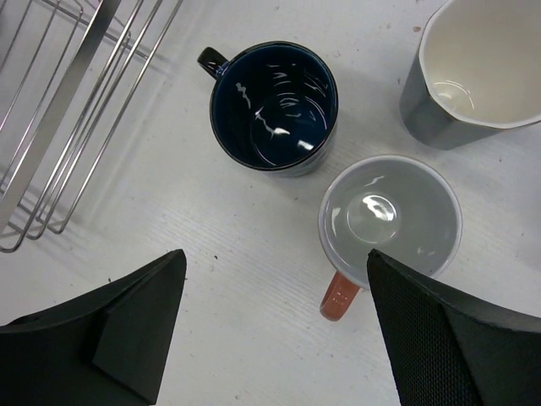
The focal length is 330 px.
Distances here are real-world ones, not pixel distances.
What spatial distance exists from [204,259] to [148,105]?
166 mm

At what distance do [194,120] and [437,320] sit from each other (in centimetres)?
29.5

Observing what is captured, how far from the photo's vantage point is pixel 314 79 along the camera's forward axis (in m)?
0.247

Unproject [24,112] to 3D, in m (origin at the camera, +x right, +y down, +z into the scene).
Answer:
(-0.280, -0.106, 0.363)

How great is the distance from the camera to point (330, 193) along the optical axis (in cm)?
20.3

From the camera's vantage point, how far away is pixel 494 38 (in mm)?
187

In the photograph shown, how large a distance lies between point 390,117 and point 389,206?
0.079m

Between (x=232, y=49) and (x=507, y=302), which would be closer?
(x=507, y=302)

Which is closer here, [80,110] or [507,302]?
[507,302]

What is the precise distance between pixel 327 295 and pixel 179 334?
0.577 feet

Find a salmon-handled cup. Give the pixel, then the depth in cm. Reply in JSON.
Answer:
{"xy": [391, 216], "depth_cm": 29.2}

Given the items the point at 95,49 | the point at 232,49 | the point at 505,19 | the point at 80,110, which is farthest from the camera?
the point at 80,110

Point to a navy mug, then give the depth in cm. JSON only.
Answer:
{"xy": [272, 106], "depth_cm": 30.1}

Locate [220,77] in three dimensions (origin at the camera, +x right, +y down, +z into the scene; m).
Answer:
(-0.040, -0.092, 0.234)

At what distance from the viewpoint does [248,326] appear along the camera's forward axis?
31.6 centimetres

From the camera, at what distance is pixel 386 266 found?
4.78 inches

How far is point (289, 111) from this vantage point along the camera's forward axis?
30.2 cm

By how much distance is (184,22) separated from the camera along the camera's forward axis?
1.079ft

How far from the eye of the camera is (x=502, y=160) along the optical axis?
27.7 centimetres
